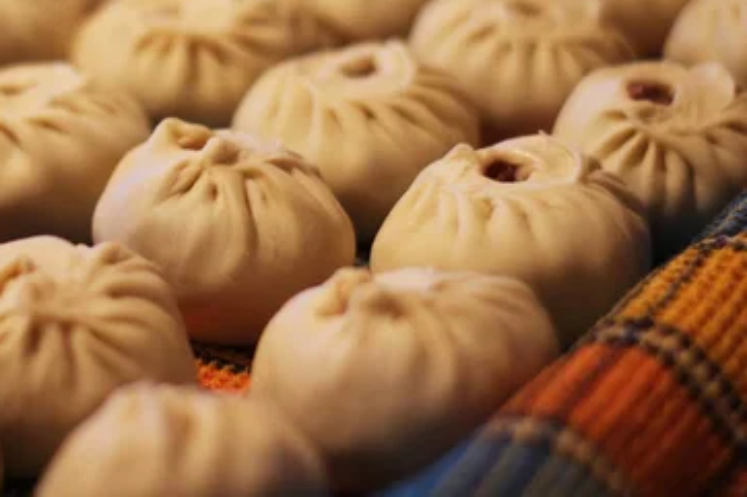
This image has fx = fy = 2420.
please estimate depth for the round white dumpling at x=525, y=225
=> 50.1 centimetres
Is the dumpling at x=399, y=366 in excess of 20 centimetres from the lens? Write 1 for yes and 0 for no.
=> 1
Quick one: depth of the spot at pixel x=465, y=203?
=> 50.6 centimetres
